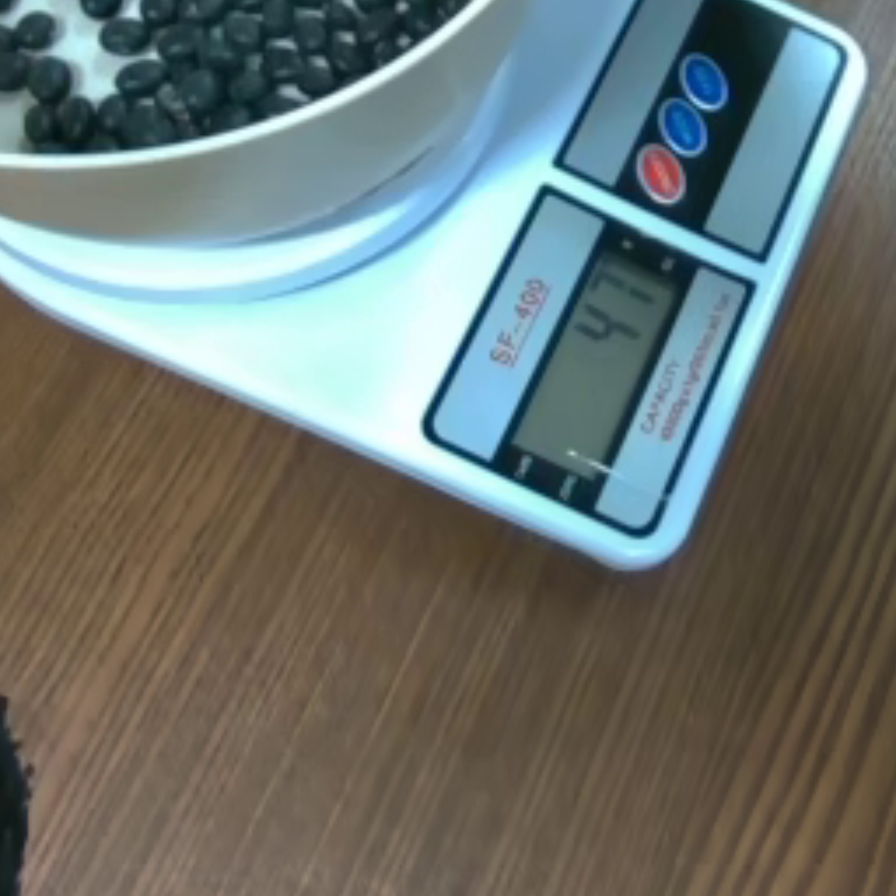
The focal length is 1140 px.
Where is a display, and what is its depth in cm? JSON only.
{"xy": [624, 306], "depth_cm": 26.2}
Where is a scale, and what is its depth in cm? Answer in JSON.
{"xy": [509, 323], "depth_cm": 25.7}
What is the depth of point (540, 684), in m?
0.25
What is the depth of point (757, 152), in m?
0.28
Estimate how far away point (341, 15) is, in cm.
25.0
